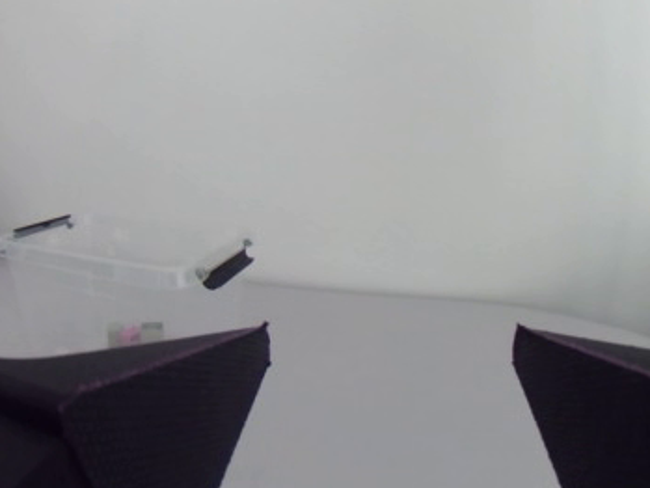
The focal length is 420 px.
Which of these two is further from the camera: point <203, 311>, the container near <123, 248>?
The container near <123, 248>.
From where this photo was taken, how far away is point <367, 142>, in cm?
Approximately 75.3 centimeters.
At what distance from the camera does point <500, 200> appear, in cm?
Approximately 74.1 centimeters.
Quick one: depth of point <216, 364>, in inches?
Approximately 3.1 inches.
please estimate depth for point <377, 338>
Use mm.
Approximately 617 millimeters.
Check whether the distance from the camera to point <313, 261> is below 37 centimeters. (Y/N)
N.
